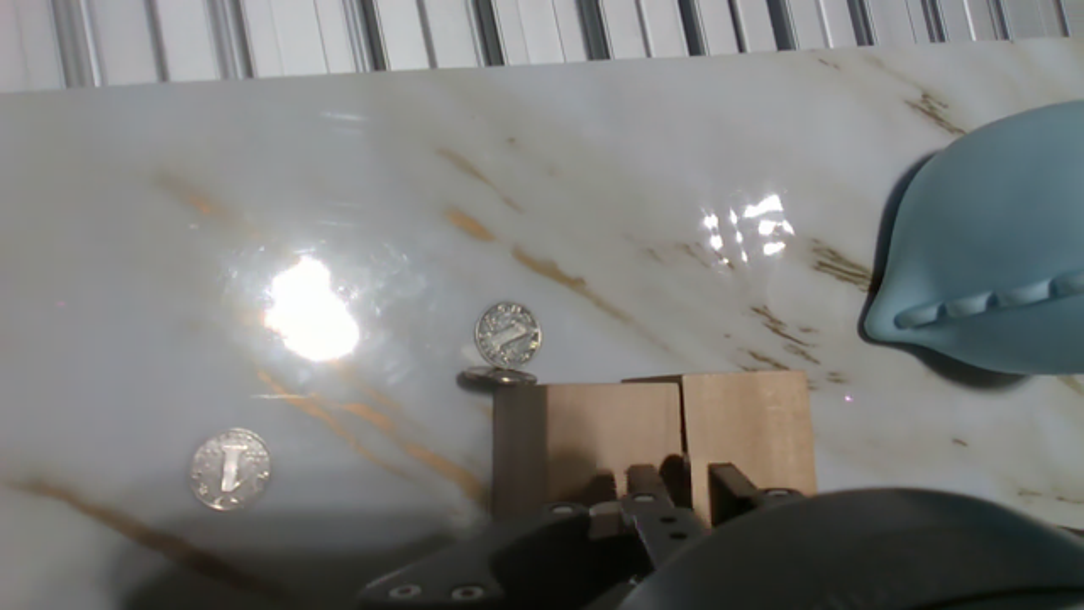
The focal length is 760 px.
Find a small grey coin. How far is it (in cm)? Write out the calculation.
Pixel: (231, 460)
Opposite edges: (230, 429), (230, 509)
Apparent size = 509 - 429 = 80 px
True size ~ 2.5 cm
Depth = focal length * true size / apparent size = 760 * 2.5 / 80 = 23.8 cm
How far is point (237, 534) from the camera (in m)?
0.240
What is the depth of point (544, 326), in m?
0.284
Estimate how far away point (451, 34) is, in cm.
28.7
